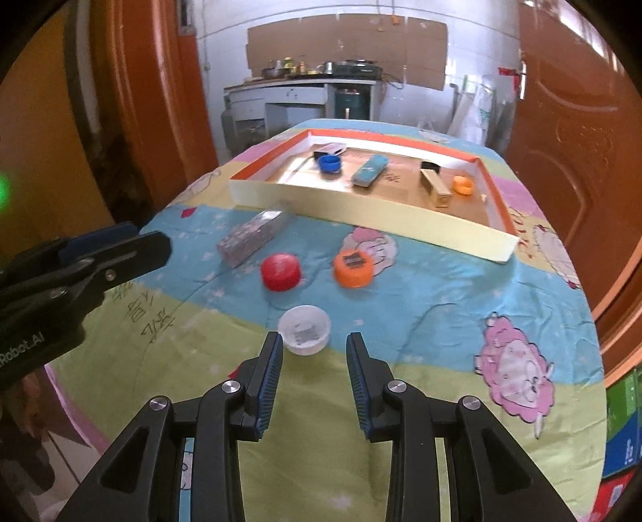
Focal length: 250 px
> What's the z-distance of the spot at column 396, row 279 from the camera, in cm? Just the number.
18.1
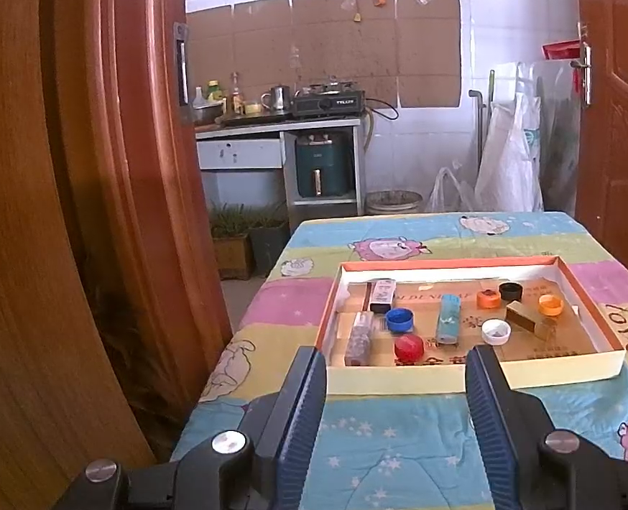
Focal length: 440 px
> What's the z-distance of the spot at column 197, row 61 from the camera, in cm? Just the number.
231.9
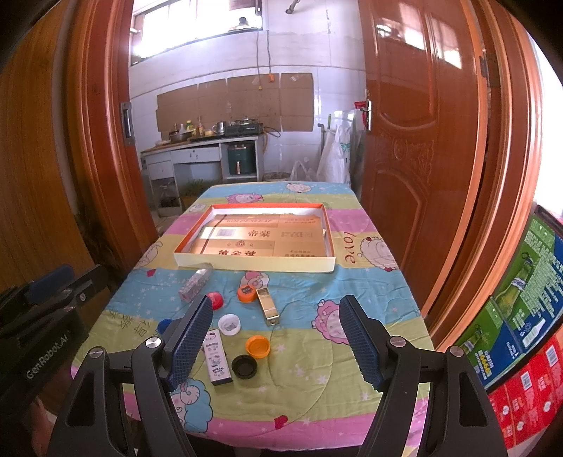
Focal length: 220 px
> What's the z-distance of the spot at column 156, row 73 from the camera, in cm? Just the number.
170.6
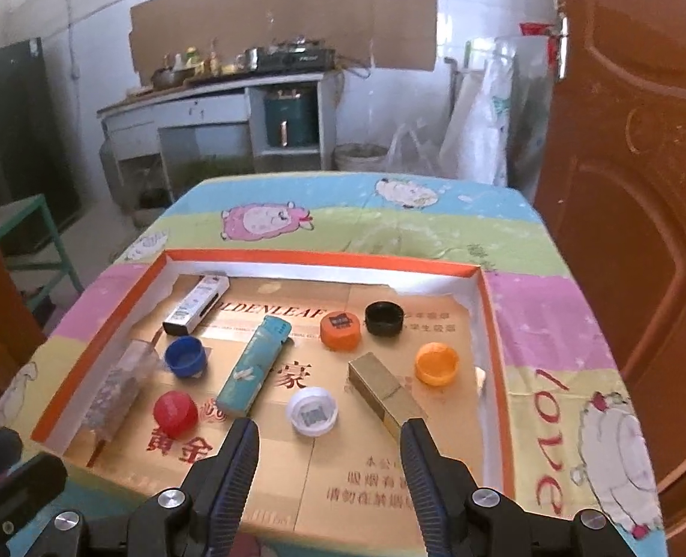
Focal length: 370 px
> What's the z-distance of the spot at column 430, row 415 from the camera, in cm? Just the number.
21.8
